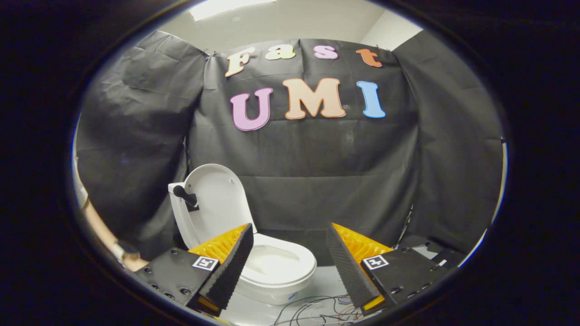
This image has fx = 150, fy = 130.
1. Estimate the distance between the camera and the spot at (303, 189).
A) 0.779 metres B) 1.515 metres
A) 0.779 metres
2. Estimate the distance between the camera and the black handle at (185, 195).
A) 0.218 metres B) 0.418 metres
B) 0.418 metres
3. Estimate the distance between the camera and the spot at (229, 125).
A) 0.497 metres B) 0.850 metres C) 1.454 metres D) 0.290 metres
B) 0.850 metres
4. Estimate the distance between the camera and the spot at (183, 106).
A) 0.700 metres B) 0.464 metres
A) 0.700 metres
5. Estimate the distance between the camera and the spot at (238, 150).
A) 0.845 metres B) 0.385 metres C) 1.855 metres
A) 0.845 metres
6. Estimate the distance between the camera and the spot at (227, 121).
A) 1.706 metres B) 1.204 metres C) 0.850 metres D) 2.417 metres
C) 0.850 metres
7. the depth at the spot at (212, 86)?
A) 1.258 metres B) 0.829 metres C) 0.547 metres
B) 0.829 metres
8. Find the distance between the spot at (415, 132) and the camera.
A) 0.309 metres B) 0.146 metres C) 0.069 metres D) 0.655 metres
D) 0.655 metres
